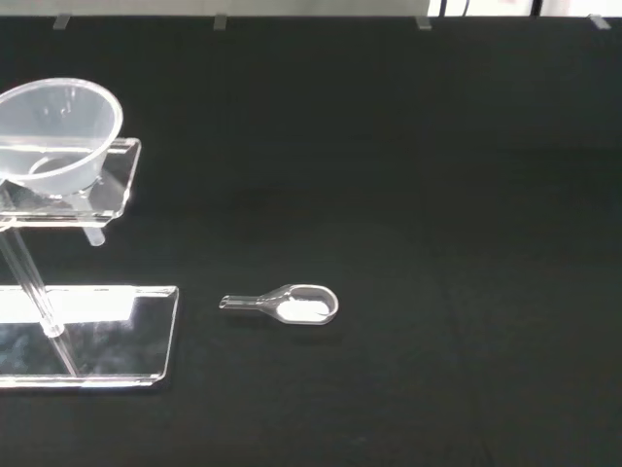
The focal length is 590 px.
With the funnel at (57, 131) set to zero depth, the scoop at (291, 305) sits at 6.2 inches.
Seen from the camera, the spot at (454, 295) lies at a depth of 22.2 inches.
From the viewpoint of this photo, the spot at (103, 104) is 14.5 inches away.
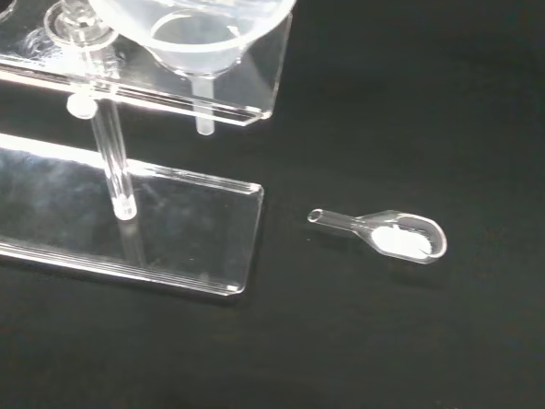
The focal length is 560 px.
With the funnel at (196, 26) set to zero depth, the spot at (302, 368) sits at 4.5 inches.
Seen from the camera, the spot at (234, 333) lies at a depth of 15.4 inches.
From the viewpoint of this photo, the spot at (265, 343) is 15.4 inches away.
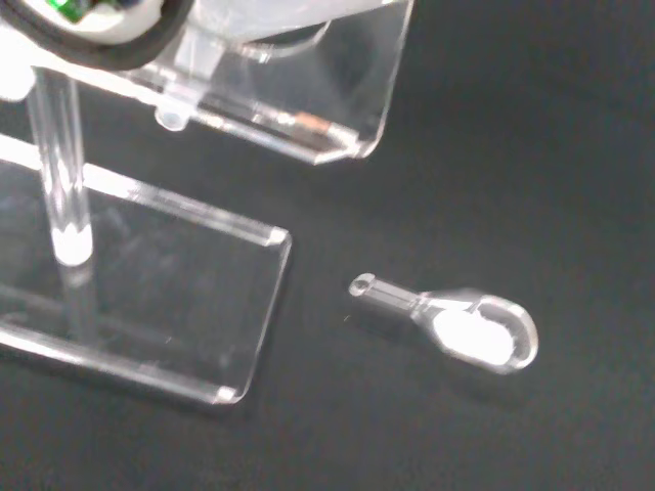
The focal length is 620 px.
With the spot at (96, 354) set to zero depth, the spot at (566, 216) sits at 5.0 inches.
Seen from the camera, the spot at (304, 175) lies at a depth of 14.7 inches.
From the viewpoint of this photo, the spot at (402, 342) is 13.4 inches away.
